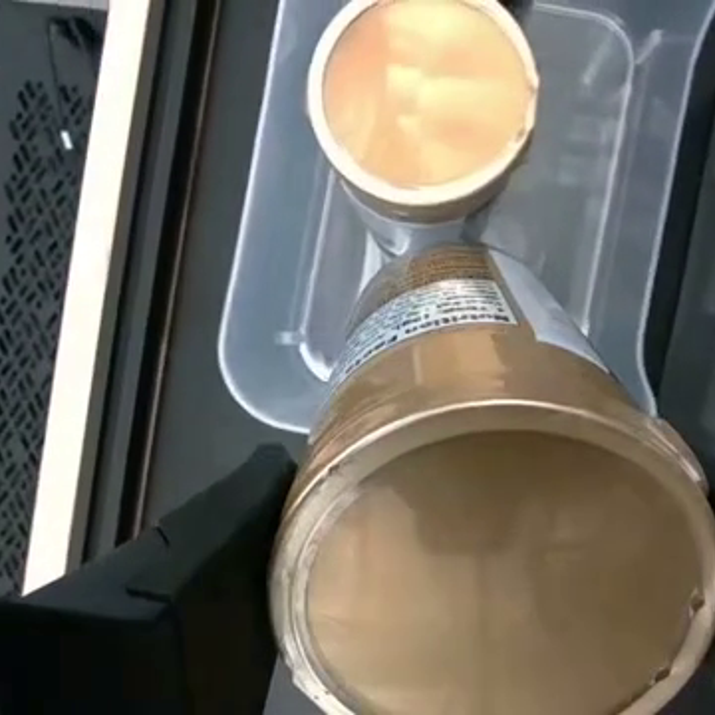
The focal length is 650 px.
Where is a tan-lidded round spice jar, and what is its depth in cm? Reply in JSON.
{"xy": [499, 557], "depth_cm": 7.9}
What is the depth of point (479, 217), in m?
0.186
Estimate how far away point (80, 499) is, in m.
0.261
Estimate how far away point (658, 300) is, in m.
0.277
